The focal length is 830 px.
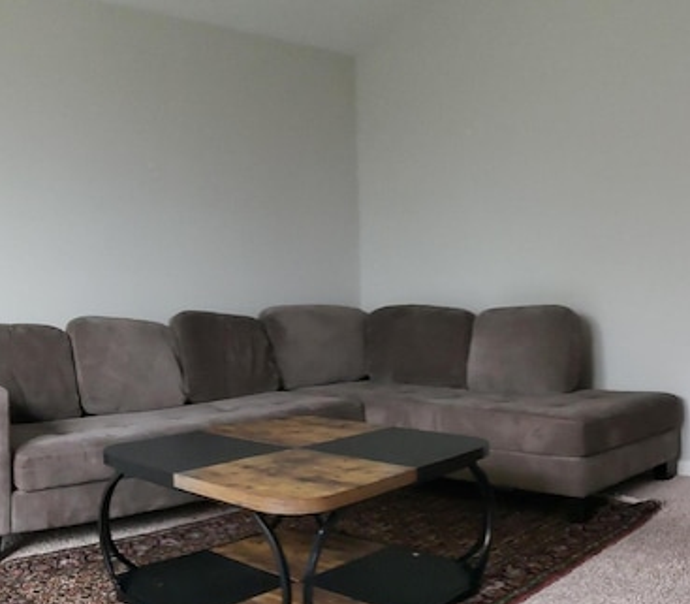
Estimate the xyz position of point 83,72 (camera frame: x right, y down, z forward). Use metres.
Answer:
(-1.28, -1.11, 4.27)

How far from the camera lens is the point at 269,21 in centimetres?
484

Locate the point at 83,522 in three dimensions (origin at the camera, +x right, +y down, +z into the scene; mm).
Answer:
(-969, 818, 3044)

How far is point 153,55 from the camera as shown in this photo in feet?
14.8

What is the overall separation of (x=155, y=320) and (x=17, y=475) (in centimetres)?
163

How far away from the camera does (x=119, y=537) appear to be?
10.4 feet

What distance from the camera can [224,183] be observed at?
4770 millimetres

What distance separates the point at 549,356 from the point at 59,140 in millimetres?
2602

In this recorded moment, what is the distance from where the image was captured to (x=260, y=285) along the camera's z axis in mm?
4911

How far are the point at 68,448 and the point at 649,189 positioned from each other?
115 inches

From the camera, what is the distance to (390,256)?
5253 mm

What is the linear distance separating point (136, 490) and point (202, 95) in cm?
242

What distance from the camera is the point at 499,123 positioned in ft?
15.3

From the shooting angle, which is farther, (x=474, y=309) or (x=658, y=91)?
(x=474, y=309)

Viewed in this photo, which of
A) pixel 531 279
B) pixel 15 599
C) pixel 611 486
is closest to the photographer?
pixel 15 599

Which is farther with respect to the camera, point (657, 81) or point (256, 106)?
point (256, 106)

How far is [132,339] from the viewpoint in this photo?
155 inches

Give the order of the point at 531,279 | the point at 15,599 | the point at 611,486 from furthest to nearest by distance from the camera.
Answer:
the point at 531,279, the point at 611,486, the point at 15,599

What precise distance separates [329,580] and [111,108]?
2818 mm

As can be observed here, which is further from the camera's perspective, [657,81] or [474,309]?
[474,309]

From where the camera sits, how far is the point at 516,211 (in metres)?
4.58

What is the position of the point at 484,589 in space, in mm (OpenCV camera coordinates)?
(428, 884, 2462)

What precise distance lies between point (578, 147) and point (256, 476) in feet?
9.48
